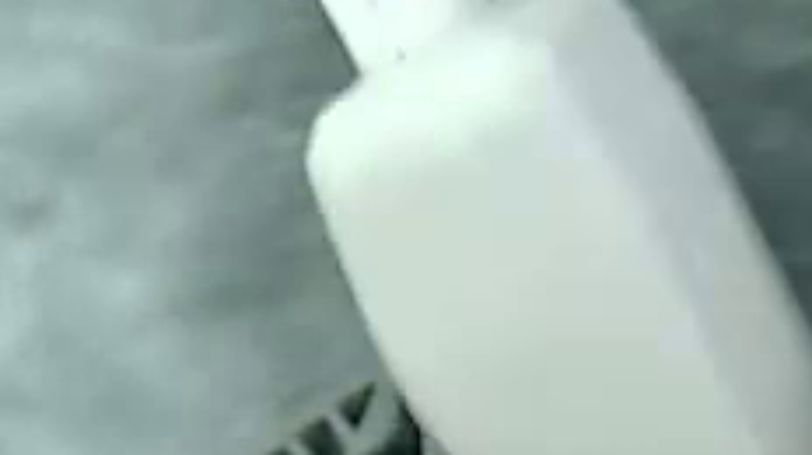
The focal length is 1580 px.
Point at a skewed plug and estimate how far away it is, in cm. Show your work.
Pixel: (565, 299)
Opposite edges: (412, 405), (756, 233)
Span in pixels = √((756 - 412)² + (405 - 233)²) = 385 px
True span ≈ 2.8 cm
Depth = focal length · true span / span in pixels = 1580 · 2.8 / 385 = 11.5 cm
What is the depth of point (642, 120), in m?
0.109
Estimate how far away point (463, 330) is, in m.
0.110
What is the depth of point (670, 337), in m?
0.109
